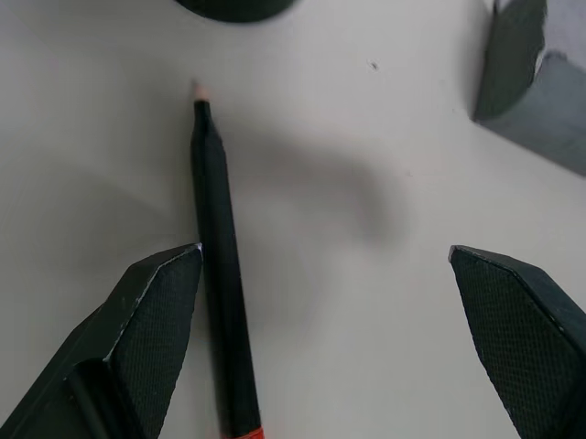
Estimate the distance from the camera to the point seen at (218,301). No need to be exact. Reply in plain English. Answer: That's 0.11 metres.
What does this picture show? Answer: A slim black stick-like object with a pale tip and a bit of red at its other end lies between two dark gripper fingers, with a round dark object and a grey piece with a ragged edge partly in view at the top.
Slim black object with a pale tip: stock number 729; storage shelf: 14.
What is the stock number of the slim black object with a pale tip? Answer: Stock number 729
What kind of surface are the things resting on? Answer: They are on a plain, pale, greyish-white surface.
